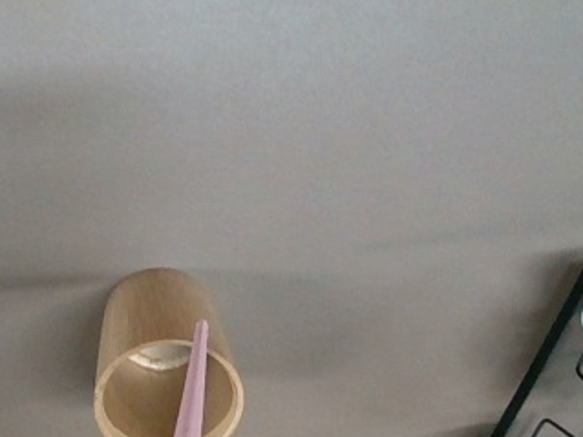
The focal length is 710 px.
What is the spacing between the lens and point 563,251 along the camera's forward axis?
21.91 inches

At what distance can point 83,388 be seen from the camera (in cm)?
50.0

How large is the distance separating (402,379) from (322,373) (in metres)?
0.07

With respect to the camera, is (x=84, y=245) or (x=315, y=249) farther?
(x=315, y=249)

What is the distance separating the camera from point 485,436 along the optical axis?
584 millimetres

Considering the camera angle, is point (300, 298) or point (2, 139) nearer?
point (2, 139)

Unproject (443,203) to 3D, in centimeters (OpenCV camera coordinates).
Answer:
(10.8, -1.0, 52.5)

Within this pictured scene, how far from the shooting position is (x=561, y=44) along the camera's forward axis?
0.52m

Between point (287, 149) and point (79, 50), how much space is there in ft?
0.50

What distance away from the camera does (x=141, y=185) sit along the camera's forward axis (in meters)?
0.47

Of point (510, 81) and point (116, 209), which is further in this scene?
point (510, 81)

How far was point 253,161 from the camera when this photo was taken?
1.598 feet

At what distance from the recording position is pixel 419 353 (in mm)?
552

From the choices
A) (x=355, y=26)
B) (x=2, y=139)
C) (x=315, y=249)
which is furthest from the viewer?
(x=315, y=249)

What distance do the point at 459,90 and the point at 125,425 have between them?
31.6 cm

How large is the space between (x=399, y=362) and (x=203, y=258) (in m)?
0.17

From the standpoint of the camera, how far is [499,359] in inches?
22.39

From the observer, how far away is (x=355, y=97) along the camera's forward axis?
49.2 centimetres

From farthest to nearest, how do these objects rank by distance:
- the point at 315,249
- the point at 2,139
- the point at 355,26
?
the point at 315,249
the point at 355,26
the point at 2,139

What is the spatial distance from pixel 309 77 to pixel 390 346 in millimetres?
211

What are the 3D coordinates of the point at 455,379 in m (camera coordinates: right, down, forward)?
(0.129, 0.127, 0.565)

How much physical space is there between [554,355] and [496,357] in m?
0.05

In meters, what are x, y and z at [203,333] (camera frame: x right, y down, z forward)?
(-0.038, 0.050, 0.302)
